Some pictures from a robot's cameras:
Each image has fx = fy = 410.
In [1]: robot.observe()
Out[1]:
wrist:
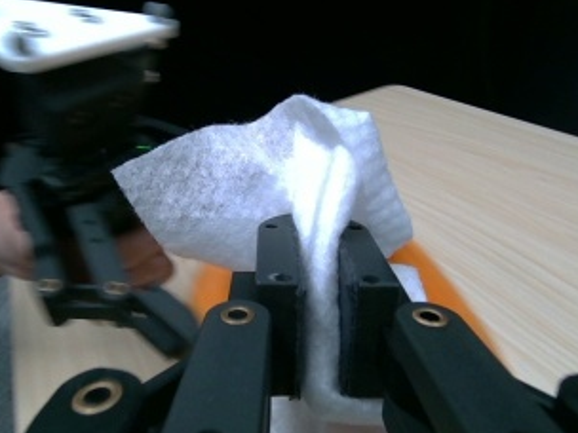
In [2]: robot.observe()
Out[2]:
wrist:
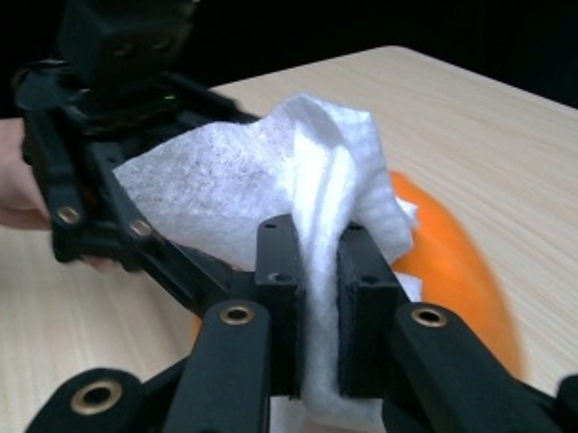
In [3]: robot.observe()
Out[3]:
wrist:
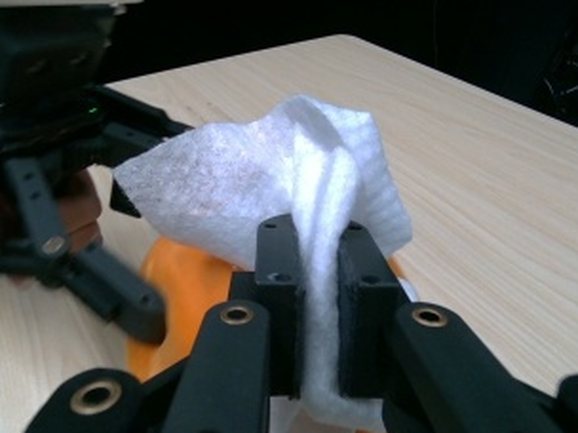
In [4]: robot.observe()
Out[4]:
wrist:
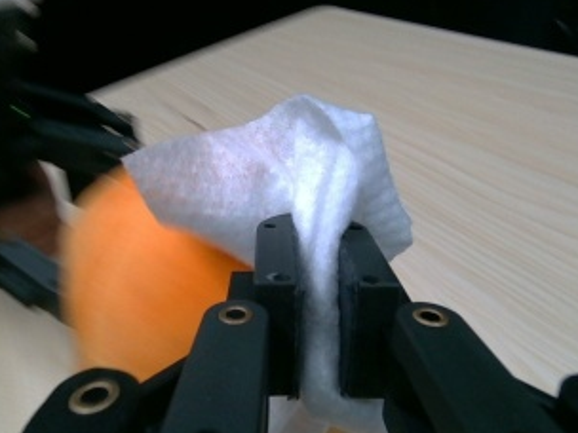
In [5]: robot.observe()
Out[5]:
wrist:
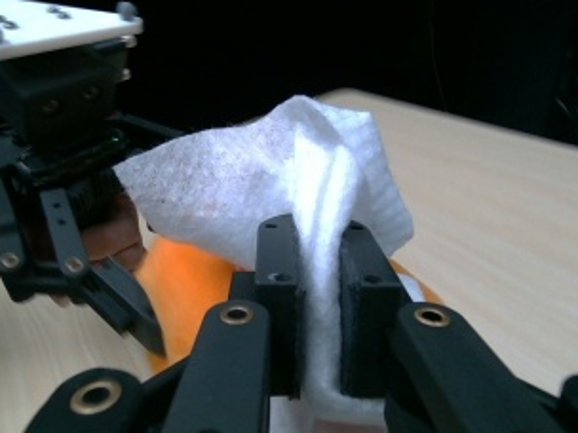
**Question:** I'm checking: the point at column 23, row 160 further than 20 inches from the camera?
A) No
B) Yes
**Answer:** A)

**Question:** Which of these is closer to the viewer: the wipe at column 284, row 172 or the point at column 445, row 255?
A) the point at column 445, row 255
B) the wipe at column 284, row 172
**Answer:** B)

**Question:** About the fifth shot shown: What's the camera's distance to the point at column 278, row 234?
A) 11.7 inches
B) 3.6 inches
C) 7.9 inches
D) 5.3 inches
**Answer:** B)

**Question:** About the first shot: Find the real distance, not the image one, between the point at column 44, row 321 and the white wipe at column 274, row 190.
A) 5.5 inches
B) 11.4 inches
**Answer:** B)

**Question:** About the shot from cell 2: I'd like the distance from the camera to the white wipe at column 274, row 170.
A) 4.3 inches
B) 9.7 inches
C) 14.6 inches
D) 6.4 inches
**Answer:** A)

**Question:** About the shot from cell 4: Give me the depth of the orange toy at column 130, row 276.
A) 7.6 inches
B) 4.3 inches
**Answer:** B)

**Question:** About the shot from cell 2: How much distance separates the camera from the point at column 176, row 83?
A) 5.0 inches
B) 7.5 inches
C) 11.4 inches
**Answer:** B)

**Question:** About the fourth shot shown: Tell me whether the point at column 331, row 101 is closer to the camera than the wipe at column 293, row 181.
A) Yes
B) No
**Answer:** B)

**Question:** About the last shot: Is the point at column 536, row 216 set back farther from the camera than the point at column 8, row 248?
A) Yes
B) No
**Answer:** A)

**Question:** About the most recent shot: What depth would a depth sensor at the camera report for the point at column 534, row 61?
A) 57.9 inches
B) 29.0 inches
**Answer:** A)

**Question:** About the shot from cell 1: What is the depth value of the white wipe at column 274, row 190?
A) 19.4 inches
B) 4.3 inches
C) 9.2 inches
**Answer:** B)

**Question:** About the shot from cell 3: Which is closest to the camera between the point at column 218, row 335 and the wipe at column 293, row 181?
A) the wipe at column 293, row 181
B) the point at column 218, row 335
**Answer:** B)

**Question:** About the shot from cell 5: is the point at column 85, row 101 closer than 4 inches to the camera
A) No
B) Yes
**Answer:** A)

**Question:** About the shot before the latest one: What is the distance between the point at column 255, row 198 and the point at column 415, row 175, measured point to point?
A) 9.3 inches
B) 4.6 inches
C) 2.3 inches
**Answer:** A)

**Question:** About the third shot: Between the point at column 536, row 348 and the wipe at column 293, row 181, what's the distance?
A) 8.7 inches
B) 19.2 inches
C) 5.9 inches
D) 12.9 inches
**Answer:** A)

